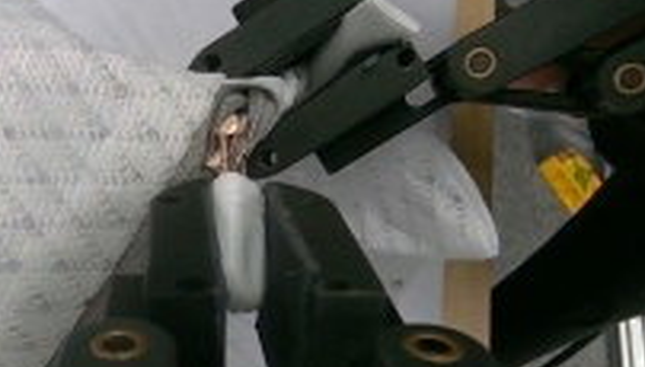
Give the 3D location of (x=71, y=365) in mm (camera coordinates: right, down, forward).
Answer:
(-24, 17, 63)

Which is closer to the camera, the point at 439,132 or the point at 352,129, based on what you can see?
the point at 352,129

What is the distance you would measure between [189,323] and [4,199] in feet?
0.13

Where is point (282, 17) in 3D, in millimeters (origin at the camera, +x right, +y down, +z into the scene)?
(-7, -27, 117)

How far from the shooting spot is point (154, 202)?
9.8cm

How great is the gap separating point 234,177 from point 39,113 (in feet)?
0.10

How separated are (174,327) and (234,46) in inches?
2.30

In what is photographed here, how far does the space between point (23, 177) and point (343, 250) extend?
0.05 metres

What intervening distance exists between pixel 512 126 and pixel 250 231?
54.27 inches

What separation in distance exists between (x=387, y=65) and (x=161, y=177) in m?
0.04

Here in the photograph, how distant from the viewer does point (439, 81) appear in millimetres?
121

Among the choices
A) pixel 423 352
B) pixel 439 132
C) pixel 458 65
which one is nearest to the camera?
pixel 423 352

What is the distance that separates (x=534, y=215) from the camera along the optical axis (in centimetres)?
132.4

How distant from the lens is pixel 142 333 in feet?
0.23

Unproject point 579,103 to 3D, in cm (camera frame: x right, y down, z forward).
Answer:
(4.2, -1.3, 12.9)

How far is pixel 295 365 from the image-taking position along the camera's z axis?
0.08 metres

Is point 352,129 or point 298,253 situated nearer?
point 298,253

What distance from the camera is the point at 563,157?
1378mm

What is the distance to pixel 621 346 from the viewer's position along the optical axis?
48.31 inches

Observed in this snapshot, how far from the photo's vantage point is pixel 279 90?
0.378 feet

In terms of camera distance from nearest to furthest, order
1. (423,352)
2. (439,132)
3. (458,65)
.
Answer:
(423,352)
(458,65)
(439,132)

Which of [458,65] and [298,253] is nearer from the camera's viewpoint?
[298,253]

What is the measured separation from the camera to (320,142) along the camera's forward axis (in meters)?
0.12
